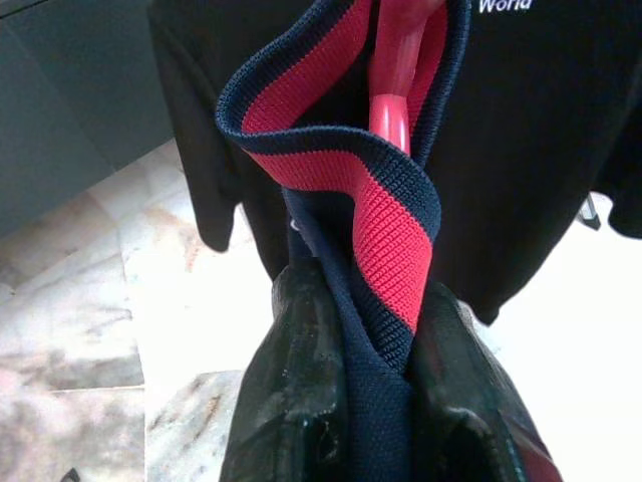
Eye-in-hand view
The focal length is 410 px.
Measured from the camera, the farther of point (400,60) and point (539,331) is point (539,331).
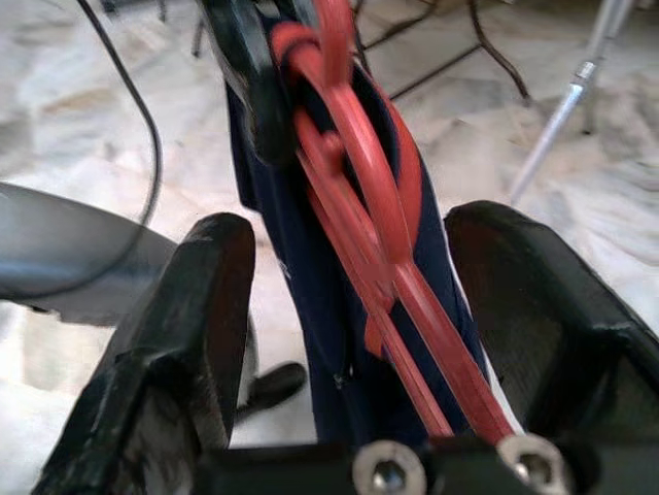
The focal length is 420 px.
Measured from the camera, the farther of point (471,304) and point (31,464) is point (31,464).
